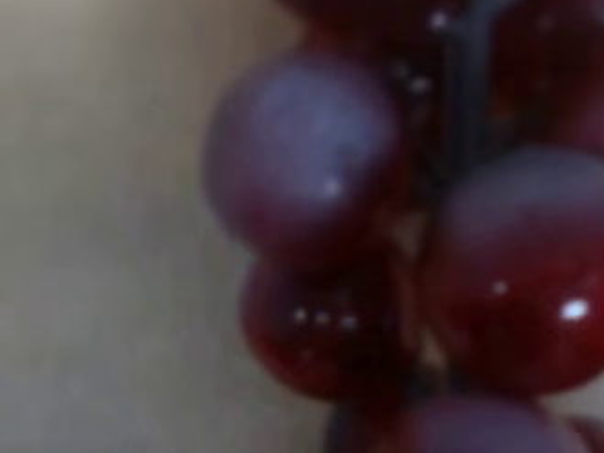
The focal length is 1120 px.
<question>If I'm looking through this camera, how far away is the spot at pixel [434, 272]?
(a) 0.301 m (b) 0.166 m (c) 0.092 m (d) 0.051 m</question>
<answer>c</answer>
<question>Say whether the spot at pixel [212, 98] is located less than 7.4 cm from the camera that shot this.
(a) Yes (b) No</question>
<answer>b</answer>
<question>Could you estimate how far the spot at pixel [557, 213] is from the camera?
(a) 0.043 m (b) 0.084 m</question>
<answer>b</answer>
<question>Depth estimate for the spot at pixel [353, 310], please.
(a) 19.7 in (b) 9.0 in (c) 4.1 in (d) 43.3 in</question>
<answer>c</answer>
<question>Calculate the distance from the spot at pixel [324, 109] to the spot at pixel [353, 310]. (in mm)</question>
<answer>20 mm</answer>
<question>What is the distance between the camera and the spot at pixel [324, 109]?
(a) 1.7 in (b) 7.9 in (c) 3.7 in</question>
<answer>c</answer>
